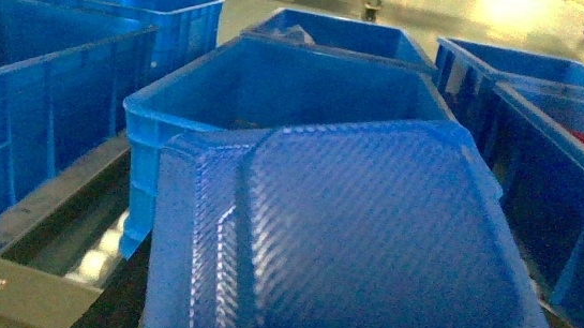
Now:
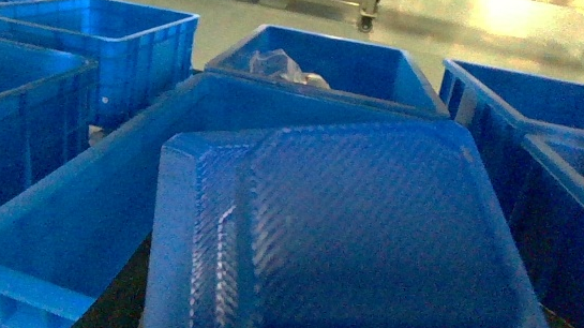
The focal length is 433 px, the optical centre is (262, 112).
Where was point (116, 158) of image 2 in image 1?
[193, 80]
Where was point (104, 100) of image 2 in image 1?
[153, 64]
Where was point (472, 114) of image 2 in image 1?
[461, 80]
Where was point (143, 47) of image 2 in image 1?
[183, 22]
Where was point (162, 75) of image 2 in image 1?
[195, 49]
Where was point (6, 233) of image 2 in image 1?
[147, 103]
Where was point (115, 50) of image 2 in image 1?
[163, 23]
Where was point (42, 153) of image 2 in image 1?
[120, 93]
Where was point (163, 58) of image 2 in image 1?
[197, 34]
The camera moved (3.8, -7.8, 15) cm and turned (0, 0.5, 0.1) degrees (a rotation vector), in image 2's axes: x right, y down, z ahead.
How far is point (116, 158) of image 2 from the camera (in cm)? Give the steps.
In image 1: (193, 80)
Lens distortion: small
With the camera's turn undone = (193, 80) rotated by (0, -0.5, -0.1) degrees = (189, 80)
Shift in y = 80 - 158 = -78 px
Pixels from centre = 80 - 112 = -32 px
Depth = (focal length × move down - pixels from centre × move ahead) / shift = (433 × (-7.8) - (-32) × 15) / (-78) = (-3377.4 - (-480)) / (-78) = -2897.4 / (-78) = 37.1 cm
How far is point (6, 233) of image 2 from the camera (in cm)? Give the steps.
In image 1: (147, 103)
Lens distortion: small
With the camera's turn undone = (147, 103) rotated by (0, -0.5, -0.1) degrees = (143, 103)
Shift in x = 143 - 6 = 137 px
Pixels from centre = 143 - 262 = -119 px
Depth = (focal length × move right - pixels from centre × move ahead) / shift = (433 × 3.8 - (-119) × 15) / 137 = (1645.4 - (-1785)) / 137 = 3430.4 / 137 = 25.0 cm
